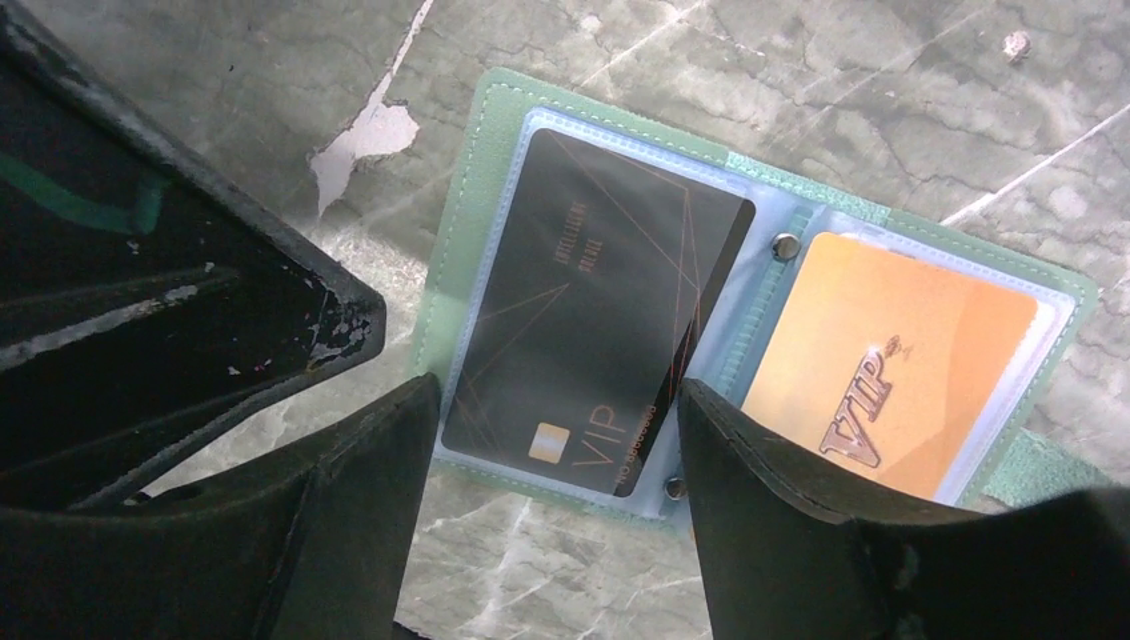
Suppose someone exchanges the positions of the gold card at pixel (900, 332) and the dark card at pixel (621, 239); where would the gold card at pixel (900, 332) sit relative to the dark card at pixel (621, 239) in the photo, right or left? Left.
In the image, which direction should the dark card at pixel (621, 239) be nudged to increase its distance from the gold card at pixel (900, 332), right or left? Left.
